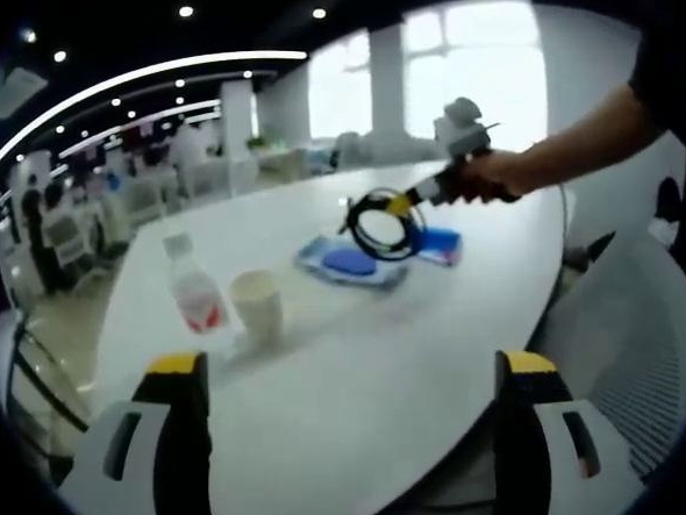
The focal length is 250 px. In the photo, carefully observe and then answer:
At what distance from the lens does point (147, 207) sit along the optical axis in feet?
5.962

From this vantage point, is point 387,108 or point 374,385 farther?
point 387,108

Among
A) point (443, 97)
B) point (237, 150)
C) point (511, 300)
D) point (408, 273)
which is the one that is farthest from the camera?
point (237, 150)

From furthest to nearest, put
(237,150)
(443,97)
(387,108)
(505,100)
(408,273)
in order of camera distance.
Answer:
(237,150) → (387,108) → (443,97) → (505,100) → (408,273)

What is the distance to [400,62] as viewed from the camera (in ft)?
7.639

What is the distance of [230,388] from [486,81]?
9.405ft

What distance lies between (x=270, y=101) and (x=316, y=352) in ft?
20.458

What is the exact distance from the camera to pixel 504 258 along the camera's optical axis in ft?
1.521

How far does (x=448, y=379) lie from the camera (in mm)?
243

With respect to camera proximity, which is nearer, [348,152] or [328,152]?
[348,152]

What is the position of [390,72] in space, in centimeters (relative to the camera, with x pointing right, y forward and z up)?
(60.0, 251.4, 239.7)

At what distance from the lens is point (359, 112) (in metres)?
3.277

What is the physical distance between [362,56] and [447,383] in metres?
4.006

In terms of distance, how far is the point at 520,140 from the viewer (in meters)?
1.713

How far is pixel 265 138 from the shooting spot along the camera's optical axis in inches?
131.24

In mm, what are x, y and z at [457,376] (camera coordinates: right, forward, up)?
(134, 245, -141)

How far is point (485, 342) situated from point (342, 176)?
116.0 centimetres

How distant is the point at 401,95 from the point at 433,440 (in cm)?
331.3

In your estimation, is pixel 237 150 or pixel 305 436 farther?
pixel 237 150

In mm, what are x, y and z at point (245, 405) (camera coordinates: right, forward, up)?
(-109, 225, -165)

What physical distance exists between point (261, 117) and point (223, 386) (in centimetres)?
645.4

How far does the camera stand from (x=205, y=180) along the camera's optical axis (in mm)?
2016

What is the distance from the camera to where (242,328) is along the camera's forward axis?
0.336 meters
